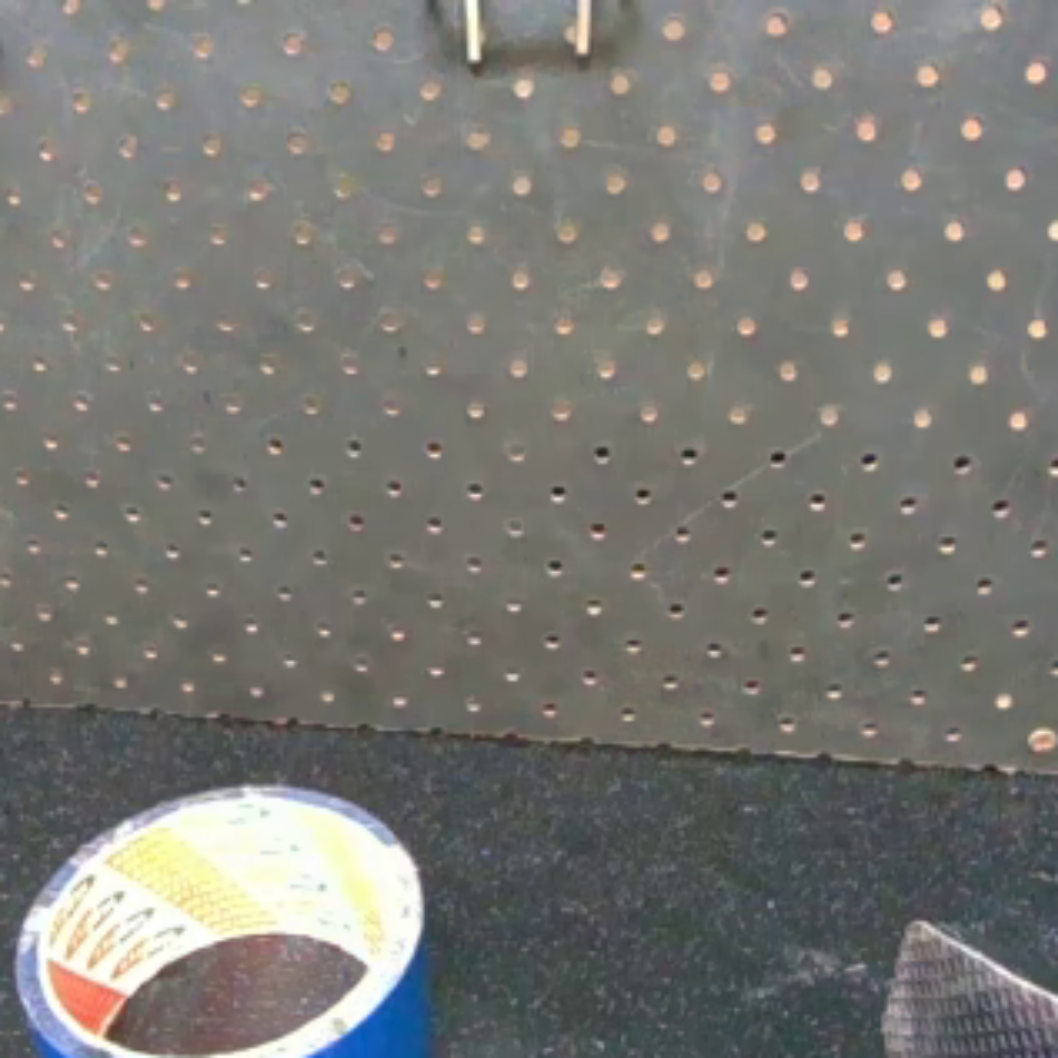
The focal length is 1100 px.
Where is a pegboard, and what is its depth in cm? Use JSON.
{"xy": [789, 382], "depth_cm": 31.2}
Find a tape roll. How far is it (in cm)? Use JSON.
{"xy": [218, 949], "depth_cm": 30.4}
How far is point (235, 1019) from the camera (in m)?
0.28
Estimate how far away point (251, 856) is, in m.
0.29
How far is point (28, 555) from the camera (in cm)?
38.5
